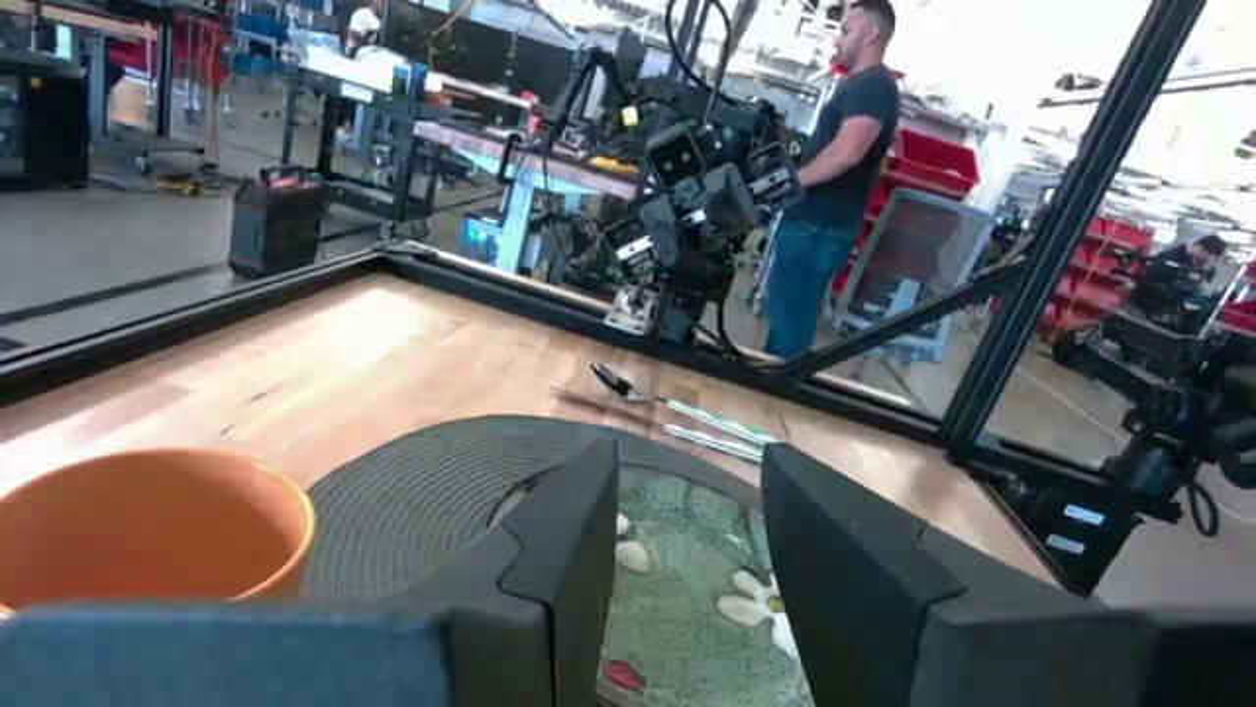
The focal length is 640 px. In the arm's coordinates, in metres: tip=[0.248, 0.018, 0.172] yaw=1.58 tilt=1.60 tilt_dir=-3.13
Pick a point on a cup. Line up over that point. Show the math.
Cup: at (163, 523)
Going straight down, the gripper lands: below the image
Error right in the image ≈ -0.140 m
Error up in the image ≈ 0.081 m
Image right, in the arm's axes = (cos(yaw), sin(yaw)) = (cos(1.58), sin(1.58)) = (-0.009, 1.000)
Image up, in the arm's axes = (-sin(yaw), cos(yaw)) = (-1.000, -0.009)
Move = error right * image right + error up * image up = -0.140 * (-0.009, 1.000) + 0.081 * (-1.000, -0.009) = (-0.080, -0.141) m
New position = tip + move = (0.248, 0.018) + (-0.080, -0.141) = (0.168, -0.123) m
Distance to move = sqrt((-0.080)^2 + (-0.141)^2) = 0.162 m
Lined up to begin with (within 0.02 m)? 0.162 >= 0.02, so no
